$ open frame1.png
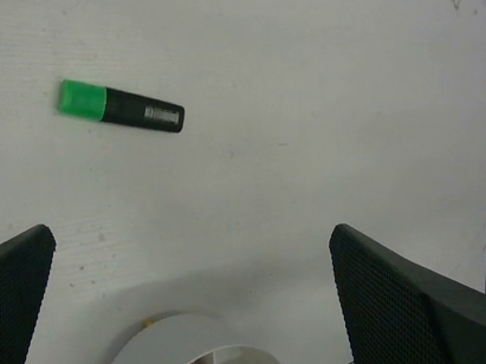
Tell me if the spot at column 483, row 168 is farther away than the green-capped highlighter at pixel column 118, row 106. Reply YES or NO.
YES.
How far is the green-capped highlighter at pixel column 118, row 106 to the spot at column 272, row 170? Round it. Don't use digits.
Eighteen centimetres.
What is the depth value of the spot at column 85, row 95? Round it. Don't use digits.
Thirty-four centimetres.
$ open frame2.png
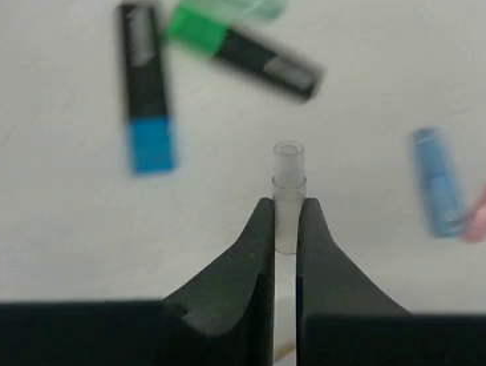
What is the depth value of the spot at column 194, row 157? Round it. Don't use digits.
Thirty-four centimetres.
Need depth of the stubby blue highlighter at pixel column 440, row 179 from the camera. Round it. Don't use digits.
Thirty-seven centimetres.
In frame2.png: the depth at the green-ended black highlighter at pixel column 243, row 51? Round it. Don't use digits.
Thirty-three centimetres.
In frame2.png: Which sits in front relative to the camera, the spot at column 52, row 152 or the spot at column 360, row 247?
The spot at column 52, row 152.
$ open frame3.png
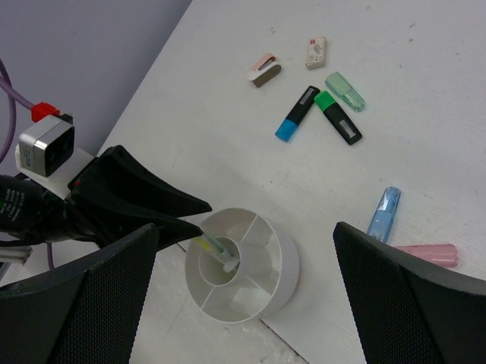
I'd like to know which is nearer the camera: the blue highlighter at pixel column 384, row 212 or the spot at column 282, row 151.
The blue highlighter at pixel column 384, row 212.
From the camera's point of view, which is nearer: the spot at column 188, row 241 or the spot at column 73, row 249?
The spot at column 188, row 241.
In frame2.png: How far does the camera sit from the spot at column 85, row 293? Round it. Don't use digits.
Thirty-three centimetres.
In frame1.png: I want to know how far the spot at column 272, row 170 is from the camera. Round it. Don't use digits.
Forty-seven centimetres.
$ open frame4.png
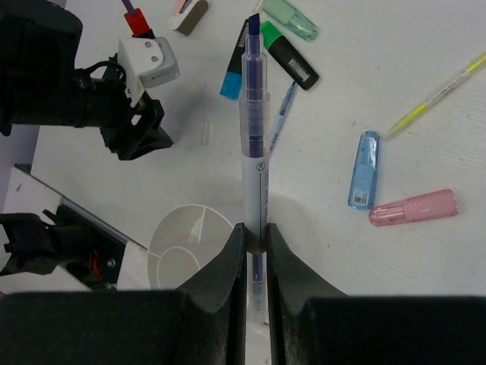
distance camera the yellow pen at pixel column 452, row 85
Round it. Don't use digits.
Thirty-three centimetres.
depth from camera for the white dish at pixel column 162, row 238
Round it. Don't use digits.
Forty-three centimetres.
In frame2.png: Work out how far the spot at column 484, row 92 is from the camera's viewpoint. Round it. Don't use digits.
Thirty-nine centimetres.
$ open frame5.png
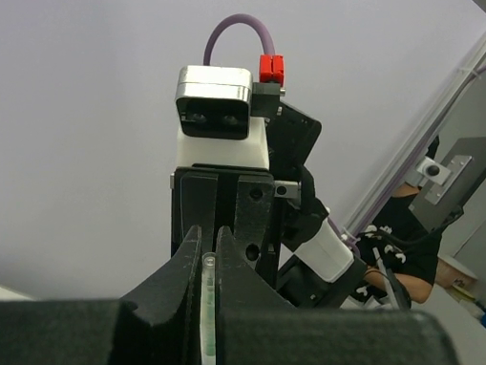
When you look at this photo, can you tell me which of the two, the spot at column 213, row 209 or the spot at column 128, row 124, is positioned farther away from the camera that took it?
The spot at column 128, row 124.
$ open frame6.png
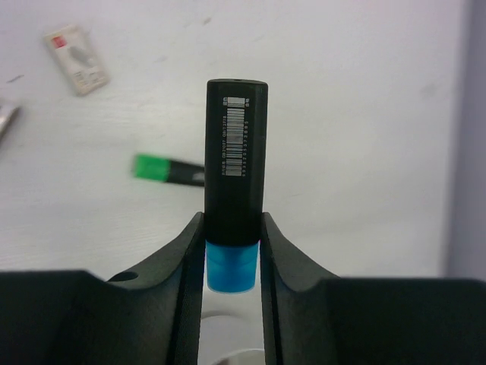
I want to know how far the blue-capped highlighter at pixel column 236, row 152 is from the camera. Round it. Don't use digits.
Twelve centimetres.
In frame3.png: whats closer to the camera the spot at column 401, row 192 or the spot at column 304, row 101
The spot at column 401, row 192.
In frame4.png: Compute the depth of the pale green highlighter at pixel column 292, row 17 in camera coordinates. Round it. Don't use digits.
Forty-one centimetres.
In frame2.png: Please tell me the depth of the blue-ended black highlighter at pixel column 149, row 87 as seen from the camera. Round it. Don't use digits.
Thirty-two centimetres.
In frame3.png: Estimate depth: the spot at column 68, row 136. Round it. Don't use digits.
Twenty-seven centimetres.
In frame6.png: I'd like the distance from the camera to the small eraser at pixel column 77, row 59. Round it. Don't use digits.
Twenty-seven centimetres.
